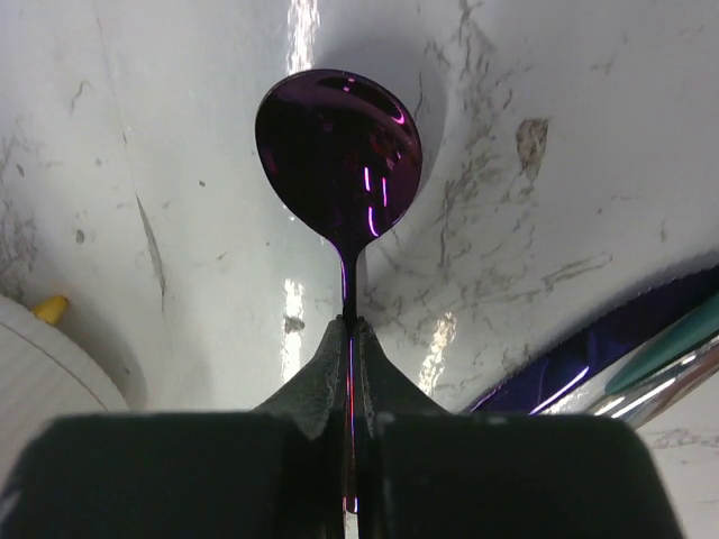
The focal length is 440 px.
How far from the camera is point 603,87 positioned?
0.094 m

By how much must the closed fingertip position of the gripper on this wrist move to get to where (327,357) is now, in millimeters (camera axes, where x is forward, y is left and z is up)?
(-40, 6, -1)

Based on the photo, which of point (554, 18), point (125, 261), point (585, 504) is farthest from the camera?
point (125, 261)

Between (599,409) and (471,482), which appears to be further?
(599,409)

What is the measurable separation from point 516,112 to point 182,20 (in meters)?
0.083

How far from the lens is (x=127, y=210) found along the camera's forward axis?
0.147 meters

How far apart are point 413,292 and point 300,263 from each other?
0.124 feet

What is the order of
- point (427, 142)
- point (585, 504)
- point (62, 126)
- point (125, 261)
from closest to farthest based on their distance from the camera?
point (585, 504), point (427, 142), point (62, 126), point (125, 261)

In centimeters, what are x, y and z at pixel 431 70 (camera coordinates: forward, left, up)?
(10.0, -1.7, 4.6)

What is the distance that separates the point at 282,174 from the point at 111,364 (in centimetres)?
15.5

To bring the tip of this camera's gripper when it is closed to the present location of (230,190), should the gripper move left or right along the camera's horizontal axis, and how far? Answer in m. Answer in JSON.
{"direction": "left", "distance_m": 0.036}

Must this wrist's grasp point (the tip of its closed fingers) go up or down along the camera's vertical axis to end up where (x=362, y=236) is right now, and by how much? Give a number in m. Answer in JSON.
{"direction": "up", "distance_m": 0.030}

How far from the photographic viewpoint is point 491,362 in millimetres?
151

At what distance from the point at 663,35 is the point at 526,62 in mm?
25

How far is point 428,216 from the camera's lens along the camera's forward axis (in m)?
0.122

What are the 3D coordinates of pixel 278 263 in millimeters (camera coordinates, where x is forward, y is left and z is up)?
(146, 26, 2)

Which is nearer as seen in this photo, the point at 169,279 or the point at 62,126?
the point at 62,126

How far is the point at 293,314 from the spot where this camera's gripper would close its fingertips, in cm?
2.4

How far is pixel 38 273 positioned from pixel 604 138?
208mm

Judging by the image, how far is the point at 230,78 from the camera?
0.366ft

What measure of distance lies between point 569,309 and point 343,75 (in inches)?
3.61

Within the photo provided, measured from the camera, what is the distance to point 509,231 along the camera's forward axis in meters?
0.120

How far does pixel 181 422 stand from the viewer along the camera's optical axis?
34 mm

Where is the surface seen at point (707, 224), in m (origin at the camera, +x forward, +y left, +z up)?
(0.106, -0.085, 0.011)

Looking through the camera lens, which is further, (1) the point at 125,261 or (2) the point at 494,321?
(1) the point at 125,261

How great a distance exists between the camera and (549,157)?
105mm

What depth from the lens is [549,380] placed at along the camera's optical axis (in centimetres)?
14.3
